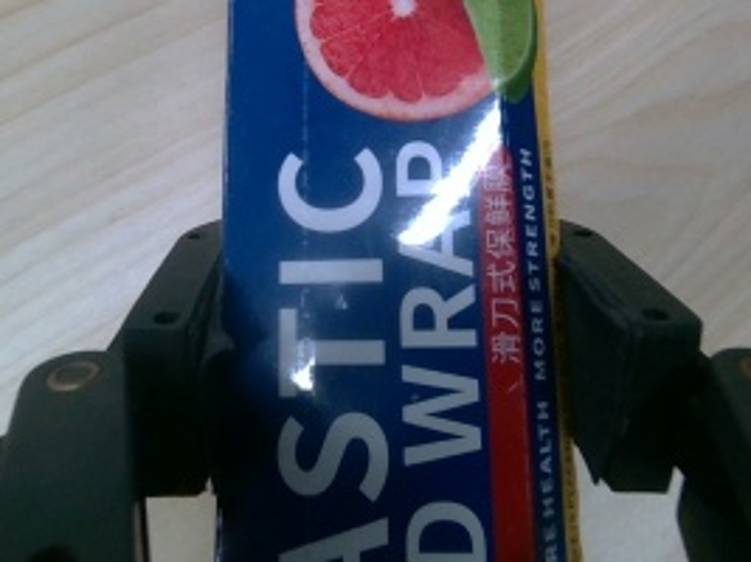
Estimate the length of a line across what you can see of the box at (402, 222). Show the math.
Physical size ≈ 4.5 cm
Endpoints: (226, 225), (555, 221)
Size in the image = √((555 − 226)² + (225 − 221)²) = 329 px
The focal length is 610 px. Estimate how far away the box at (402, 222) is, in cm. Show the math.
Depth = focal length × physical size ÷ size in the image = 610 × 4.5 ÷ 329 = 8.3 cm
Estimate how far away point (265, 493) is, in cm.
7.7
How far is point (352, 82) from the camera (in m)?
0.086
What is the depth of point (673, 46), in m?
0.169
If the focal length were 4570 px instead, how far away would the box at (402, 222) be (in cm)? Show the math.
Depth = focal length × physical size ÷ size in the image = 4570 × 4.5 ÷ 329 = 62.5 cm
